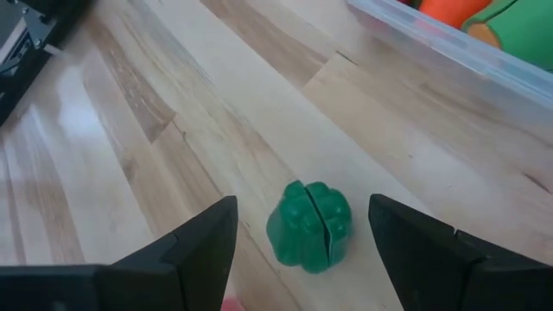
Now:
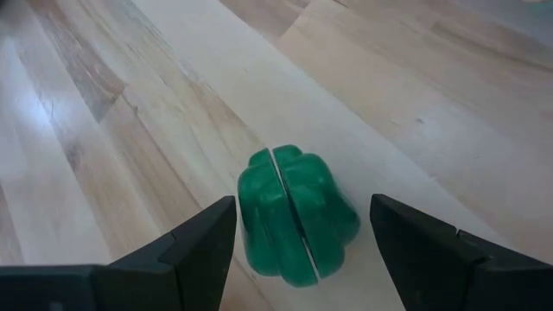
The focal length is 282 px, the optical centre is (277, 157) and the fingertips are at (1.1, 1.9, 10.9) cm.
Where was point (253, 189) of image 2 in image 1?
[292, 214]
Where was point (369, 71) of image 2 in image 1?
[374, 116]
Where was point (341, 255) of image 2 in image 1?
[344, 251]
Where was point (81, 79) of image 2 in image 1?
[137, 107]
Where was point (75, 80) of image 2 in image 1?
[132, 107]
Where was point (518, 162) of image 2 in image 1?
[483, 192]
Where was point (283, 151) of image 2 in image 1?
[315, 186]
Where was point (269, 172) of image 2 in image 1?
[305, 202]
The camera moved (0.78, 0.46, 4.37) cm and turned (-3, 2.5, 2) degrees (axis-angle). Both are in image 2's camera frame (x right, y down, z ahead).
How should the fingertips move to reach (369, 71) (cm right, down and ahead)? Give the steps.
Match in image 1: (374, 116)
Lens distortion: small
Without the rotation = (374, 116) rotated by (3, -2.5, -2) degrees = (360, 98)
Parallax in y = 98 − 71 = 27 px
Pixels from centre = 98 − 157 = -59 px
Depth = (focal length × move down − pixels from centre × move ahead) / parallax = (282 × 0.46 − (-59) × 4.37) / 27 = (129.72 − (-257.83)) / 27 = 387.55 / 27 = 14.4 cm
Right of the camera = (x − centre x) × depth / focal length = (369 − 277) × 14.4 / 282 = 4.7 cm
Down from the camera = (y − centre y) × depth / focal length = (71 − 157) × 14.4 / 282 = -4.4 cm
From the fingertips = (right, down, depth) − fingertips = (4.7, -4.4, 14.4) − (1.1, 1.9, 10.9) = (3.6, -6.3, 3.5) cm
Between the fingers? no
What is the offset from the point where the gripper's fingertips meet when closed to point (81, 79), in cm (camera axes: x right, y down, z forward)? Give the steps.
Match in image 1: (137, 107)
Lens distortion: small
Without the rotation = (137, 107) rotated by (3, -2.5, -2) degrees = (118, 96)
Parallax in x = 118 − 81 = 37 px
Pixels from centre = 118 − 277 = -159 px
Depth = (focal length × move right − pixels from centre × move ahead) / parallax = (282 × 0.78 − (-159) × 4.37) / 37 = (219.96 − (-694.83)) / 37 = 914.79 / 37 = 24.7 cm
Right of the camera ≈ -17.4 cm
Down from the camera ≈ -6.9 cm
From the fingertips = (right, down, depth) − fingertips = (-17.4, -6.9, 24.7) − (1.1, 1.9, 10.9) = (-18.5, -8.8, 13.8) cm
Between the fingers? no
